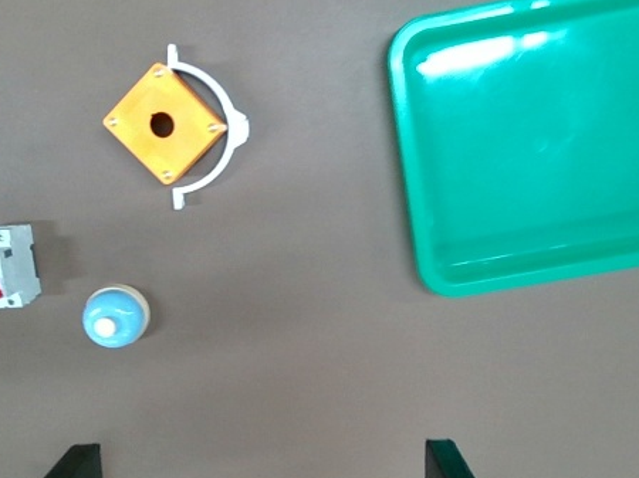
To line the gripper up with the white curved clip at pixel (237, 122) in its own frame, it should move 4 centimeters to the left and 14 centimeters up.
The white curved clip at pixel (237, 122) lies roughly 40 centimeters from the fingertips.
